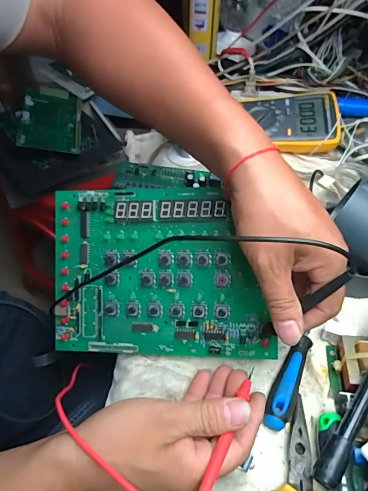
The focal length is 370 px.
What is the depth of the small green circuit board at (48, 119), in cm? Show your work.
Opposite edges: (48, 86), (48, 150)
Real size ≈ 13.6 cm
Size in pixels = 150 - 86 = 64 px
Depth = focal length · real size / size in pixels = 370 · 13.6 / 64 = 78.6 cm
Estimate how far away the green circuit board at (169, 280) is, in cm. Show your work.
Opposite edges: (54, 312), (268, 312)
Real size ≈ 20.4 cm
Size in pixels = 268 - 54 = 214 px
Depth = focal length · real size / size in pixels = 370 · 20.4 / 214 = 35.3 cm
